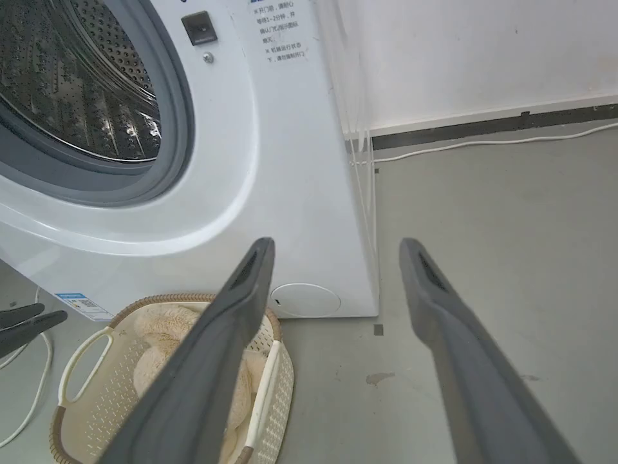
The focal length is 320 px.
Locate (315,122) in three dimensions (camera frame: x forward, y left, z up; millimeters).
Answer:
(277, -6, 97)

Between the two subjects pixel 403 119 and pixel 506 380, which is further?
pixel 403 119

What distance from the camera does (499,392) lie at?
0.059 m

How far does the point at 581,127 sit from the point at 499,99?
0.724 ft

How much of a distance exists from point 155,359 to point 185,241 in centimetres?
21.4

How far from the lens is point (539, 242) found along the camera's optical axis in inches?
22.51

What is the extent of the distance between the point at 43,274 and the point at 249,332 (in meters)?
0.649

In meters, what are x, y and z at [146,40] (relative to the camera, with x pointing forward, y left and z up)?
(0.262, 0.135, 0.159)

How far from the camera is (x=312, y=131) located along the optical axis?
0.284m

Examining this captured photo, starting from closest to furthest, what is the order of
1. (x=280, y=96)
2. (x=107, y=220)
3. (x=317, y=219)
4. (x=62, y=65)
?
(x=280, y=96) < (x=317, y=219) < (x=107, y=220) < (x=62, y=65)

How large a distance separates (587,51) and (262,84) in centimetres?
80.3

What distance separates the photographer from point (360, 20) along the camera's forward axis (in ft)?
2.189

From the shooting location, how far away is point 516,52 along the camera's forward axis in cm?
66.1

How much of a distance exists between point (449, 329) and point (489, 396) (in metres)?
0.018

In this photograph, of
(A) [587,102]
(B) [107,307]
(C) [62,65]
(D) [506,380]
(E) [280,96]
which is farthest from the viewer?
(A) [587,102]

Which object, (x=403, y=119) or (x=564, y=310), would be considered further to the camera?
(x=403, y=119)

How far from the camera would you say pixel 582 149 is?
2.266ft

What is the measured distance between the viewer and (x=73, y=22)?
1.705 ft

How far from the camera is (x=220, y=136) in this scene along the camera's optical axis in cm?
32.5

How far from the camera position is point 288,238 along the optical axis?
397 millimetres

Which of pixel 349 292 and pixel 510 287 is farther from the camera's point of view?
pixel 510 287

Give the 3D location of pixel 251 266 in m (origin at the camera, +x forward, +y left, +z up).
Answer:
(0.097, 0.018, -0.010)

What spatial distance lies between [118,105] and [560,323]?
0.820 metres
